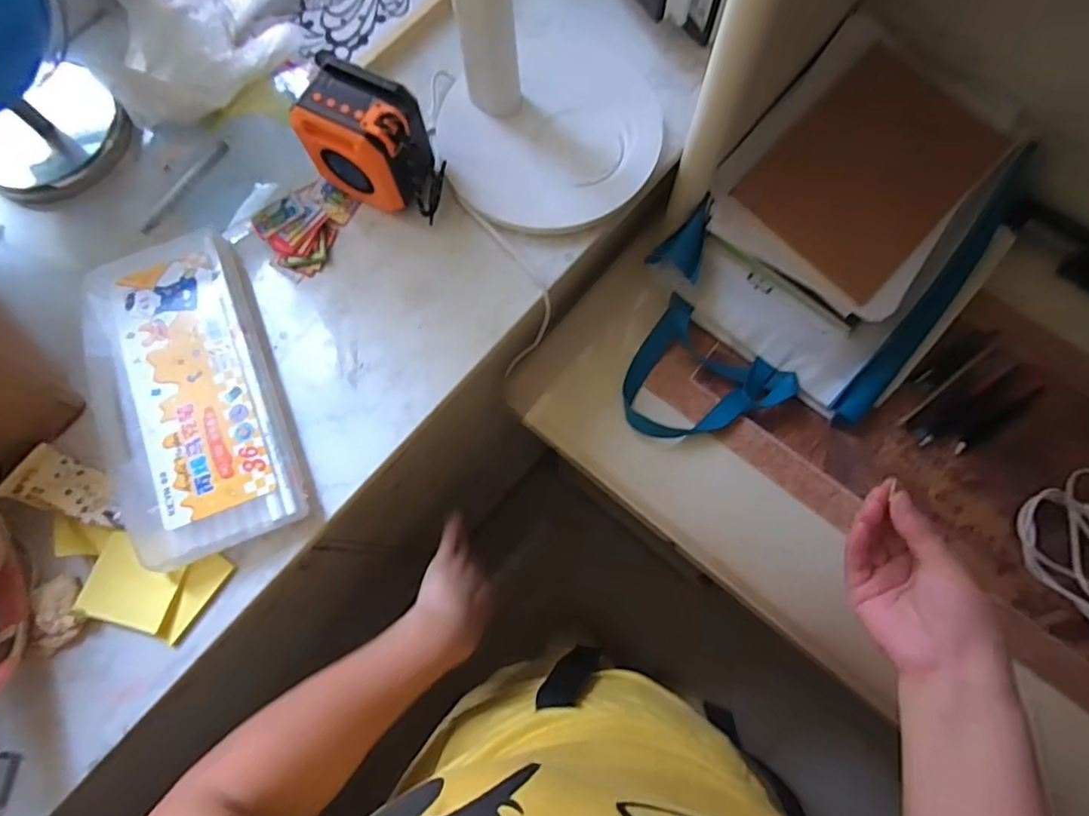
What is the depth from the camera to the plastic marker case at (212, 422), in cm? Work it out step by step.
Edges: (139, 251), (234, 547)
Actual span across the view ≈ 26.9 cm
Span in pixels = sqrt((234 - 139)^2 + (547 - 251)^2) = 311 px
Focal length ≈ 570 px
Depth = focal length * actual span / span in pixels = 570 * 26.9 / 311 = 49.3 cm
